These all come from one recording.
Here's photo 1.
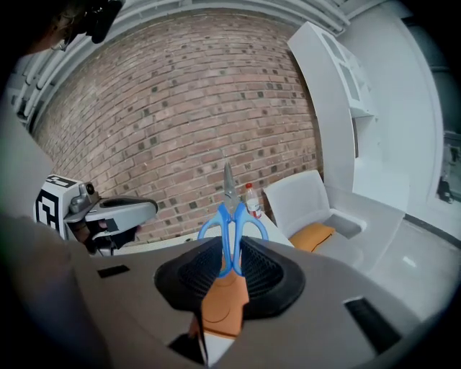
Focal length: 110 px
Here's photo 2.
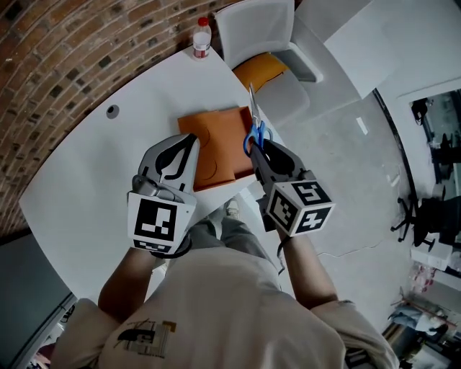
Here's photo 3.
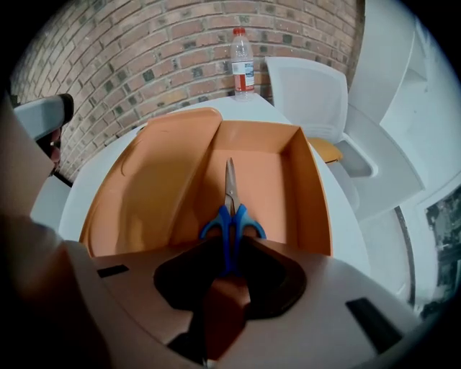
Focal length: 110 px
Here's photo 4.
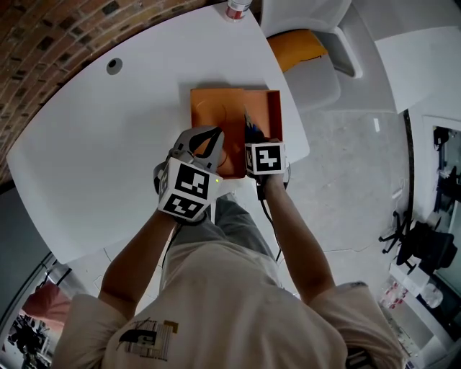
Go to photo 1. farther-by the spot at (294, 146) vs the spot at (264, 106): 10.0 cm
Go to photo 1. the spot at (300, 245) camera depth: 53.7 cm
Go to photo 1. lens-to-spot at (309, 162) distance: 72.4 cm
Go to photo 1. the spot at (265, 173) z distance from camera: 66.5 cm
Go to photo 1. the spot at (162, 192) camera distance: 56.4 cm
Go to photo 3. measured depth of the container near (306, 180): 11.0 cm
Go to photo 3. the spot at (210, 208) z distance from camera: 14.0 cm
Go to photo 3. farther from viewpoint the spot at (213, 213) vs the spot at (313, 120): The spot at (313, 120)
